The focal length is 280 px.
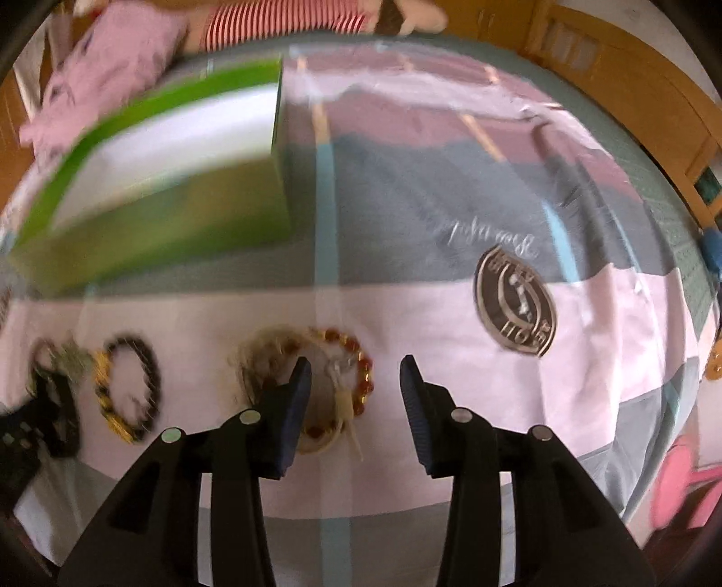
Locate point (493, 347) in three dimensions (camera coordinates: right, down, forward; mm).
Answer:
(84, 33, 154)

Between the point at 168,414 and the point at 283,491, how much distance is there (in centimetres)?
8.0

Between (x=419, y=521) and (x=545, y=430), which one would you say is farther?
(x=419, y=521)

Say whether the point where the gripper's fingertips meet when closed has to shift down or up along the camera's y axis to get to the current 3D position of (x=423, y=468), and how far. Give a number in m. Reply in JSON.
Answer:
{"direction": "down", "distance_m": 0.054}

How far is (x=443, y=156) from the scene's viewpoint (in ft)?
0.763

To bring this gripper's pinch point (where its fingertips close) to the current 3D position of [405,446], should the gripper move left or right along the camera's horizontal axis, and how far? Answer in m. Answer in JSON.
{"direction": "right", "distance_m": 0.024}

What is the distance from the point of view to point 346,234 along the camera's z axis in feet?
0.616

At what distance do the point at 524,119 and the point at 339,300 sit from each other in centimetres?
41.0

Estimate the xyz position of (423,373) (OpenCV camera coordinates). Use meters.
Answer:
(0.037, 0.044, 0.147)

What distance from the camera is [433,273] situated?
0.175 metres

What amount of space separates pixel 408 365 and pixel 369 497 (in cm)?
7.6

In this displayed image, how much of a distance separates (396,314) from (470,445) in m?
0.104

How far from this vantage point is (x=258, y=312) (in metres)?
0.159

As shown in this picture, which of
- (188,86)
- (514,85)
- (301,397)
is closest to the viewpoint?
(301,397)

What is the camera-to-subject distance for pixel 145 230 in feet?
0.437

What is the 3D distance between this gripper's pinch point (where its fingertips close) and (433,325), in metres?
0.057

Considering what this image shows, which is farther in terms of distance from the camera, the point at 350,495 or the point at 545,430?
the point at 350,495

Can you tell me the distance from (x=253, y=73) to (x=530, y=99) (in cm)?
53.0

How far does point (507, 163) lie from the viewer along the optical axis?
24.6cm

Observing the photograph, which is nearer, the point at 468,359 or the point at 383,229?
the point at 468,359

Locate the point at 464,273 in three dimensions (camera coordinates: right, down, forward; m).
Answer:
(0.071, -0.014, 0.175)

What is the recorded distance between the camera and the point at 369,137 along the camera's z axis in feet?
0.787

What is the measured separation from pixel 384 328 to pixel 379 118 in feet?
0.753

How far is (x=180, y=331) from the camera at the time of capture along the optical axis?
0.149 meters

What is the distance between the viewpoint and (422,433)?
0.080 metres

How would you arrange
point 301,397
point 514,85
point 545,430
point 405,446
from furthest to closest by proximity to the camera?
point 514,85, point 405,446, point 301,397, point 545,430

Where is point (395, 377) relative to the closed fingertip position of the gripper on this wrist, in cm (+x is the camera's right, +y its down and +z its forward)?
(2.0, 0.9, 1.6)
